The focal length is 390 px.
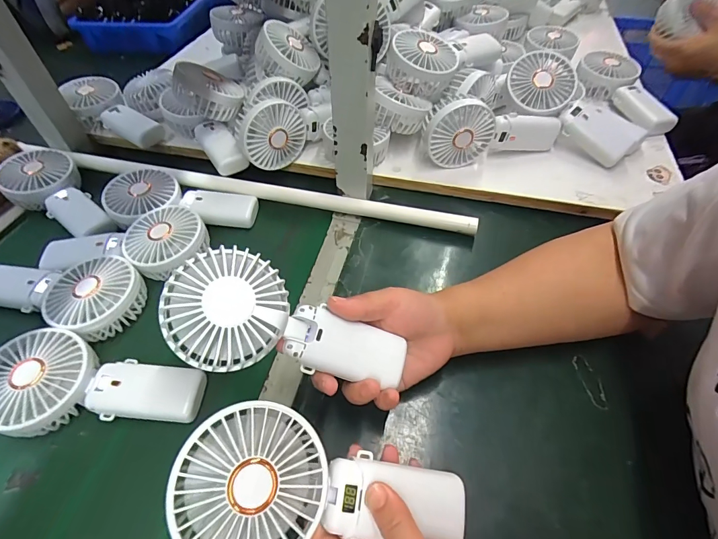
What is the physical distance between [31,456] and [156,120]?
0.45 metres

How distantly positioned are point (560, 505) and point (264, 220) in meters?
0.42

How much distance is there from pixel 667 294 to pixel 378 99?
351mm

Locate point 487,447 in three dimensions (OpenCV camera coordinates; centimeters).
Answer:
(10.6, 14.6, 32.8)

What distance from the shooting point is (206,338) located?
25.6 centimetres

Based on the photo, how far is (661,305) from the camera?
12.72 inches

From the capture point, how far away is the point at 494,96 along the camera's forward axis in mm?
563

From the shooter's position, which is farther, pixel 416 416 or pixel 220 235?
pixel 220 235

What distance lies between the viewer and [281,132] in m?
0.47

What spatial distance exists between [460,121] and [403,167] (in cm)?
9.1

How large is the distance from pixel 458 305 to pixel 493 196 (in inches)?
8.50

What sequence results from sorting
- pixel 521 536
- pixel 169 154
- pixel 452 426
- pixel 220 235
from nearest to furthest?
pixel 521 536 → pixel 452 426 → pixel 220 235 → pixel 169 154

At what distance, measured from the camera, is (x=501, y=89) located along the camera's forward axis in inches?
21.90

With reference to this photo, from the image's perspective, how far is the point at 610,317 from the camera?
1.143 ft

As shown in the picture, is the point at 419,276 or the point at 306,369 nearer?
the point at 306,369

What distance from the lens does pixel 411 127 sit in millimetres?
495

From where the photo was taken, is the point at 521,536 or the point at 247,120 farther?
the point at 247,120

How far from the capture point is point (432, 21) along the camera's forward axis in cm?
60.5

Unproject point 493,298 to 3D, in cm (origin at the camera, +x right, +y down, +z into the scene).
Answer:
(11.8, 2.5, 34.3)

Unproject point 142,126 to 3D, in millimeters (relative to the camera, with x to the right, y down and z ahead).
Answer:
(-306, -201, 532)

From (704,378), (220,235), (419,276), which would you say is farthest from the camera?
(220,235)

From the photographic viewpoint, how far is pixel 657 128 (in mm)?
538

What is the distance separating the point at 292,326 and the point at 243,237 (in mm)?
247
